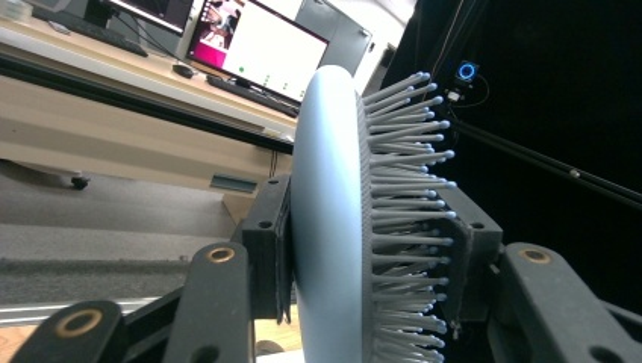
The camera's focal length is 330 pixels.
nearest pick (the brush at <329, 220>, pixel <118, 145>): brush at <329, 220>
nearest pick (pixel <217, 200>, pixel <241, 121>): pixel <241, 121>
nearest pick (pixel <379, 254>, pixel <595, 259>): pixel <379, 254>
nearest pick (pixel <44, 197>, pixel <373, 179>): pixel <373, 179>
